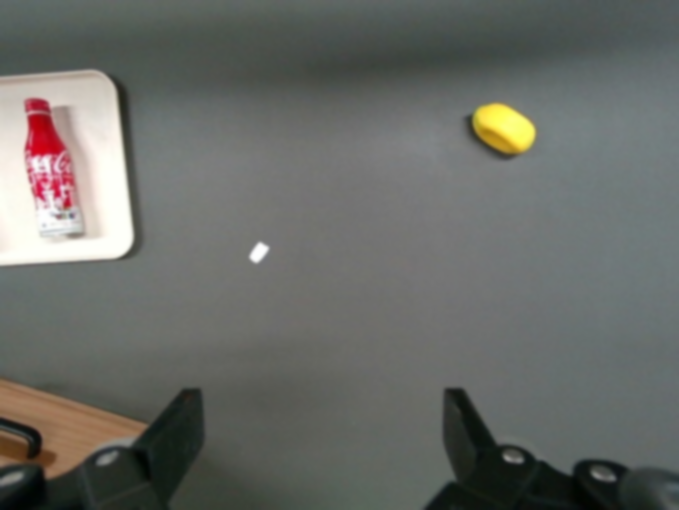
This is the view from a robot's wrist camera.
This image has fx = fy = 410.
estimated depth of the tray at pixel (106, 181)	596 mm.
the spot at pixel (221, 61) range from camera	572 mm.
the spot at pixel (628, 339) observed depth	589 mm.
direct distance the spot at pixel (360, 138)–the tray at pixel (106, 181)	377 mm.
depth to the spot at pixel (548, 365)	597 mm.
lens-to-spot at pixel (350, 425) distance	616 mm.
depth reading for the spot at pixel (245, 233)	594 mm.
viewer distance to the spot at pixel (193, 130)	583 mm.
